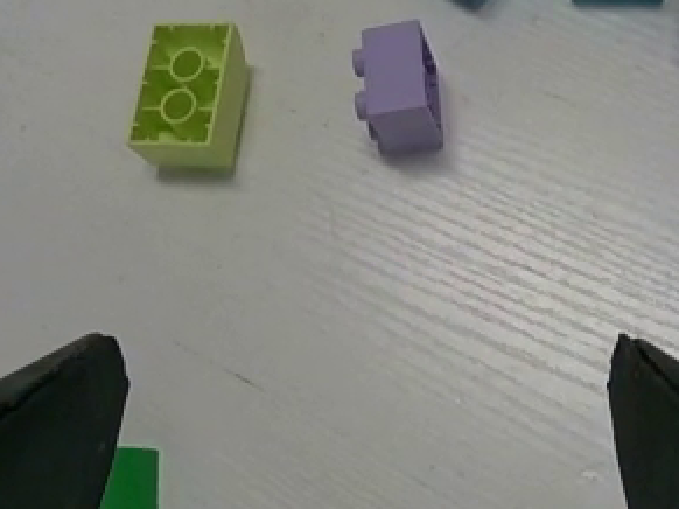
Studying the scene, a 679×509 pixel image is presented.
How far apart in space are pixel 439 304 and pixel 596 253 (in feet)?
0.172

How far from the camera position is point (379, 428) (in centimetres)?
28.8

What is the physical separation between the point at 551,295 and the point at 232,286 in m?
0.109

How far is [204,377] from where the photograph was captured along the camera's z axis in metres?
0.311

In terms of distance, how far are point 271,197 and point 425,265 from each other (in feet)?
0.203

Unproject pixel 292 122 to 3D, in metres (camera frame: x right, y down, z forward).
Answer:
(-0.016, -0.047, 0.331)

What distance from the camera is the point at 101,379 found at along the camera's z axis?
0.467ft

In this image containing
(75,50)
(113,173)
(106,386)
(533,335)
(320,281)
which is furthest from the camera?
(75,50)

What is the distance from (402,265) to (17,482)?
201 mm

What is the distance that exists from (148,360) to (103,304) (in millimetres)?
28

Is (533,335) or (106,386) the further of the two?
(533,335)

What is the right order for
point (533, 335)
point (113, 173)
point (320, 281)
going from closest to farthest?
point (533, 335) < point (320, 281) < point (113, 173)

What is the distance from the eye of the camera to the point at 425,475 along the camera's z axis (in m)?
0.280

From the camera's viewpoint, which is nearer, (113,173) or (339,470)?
(339,470)

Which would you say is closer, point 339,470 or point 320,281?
point 339,470

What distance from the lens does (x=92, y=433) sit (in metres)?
0.138

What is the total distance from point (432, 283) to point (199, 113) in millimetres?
100

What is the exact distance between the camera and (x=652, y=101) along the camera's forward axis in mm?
295

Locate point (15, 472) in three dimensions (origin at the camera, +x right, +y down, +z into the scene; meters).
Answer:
(-0.038, 0.026, 0.111)

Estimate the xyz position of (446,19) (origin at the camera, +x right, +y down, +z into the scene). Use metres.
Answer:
(0.039, -0.084, 0.326)

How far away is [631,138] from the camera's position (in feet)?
0.961

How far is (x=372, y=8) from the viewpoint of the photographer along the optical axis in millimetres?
336

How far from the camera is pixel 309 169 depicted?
32.3cm
